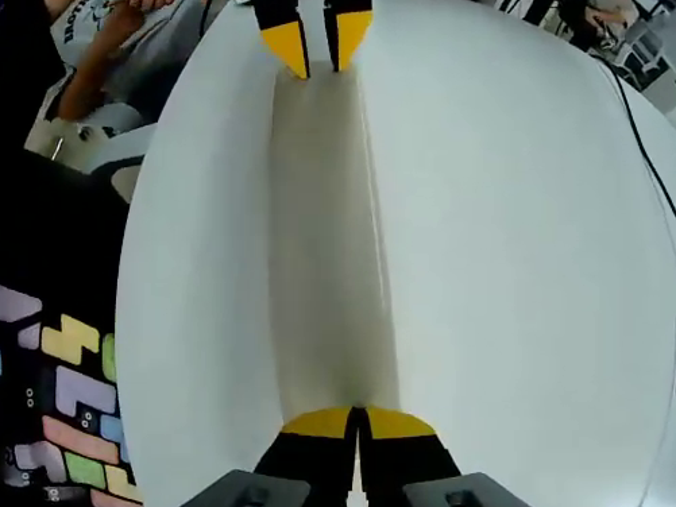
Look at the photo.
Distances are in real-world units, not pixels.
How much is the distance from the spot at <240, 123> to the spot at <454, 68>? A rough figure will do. approximately 185 mm
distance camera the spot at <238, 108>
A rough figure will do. approximately 185 mm
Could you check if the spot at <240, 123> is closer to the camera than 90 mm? no
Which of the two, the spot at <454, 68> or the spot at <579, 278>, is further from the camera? the spot at <454, 68>
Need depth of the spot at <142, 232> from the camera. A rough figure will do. approximately 162 mm
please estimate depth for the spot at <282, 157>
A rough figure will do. approximately 171 mm
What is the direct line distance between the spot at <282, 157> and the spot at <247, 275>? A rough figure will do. approximately 76 mm
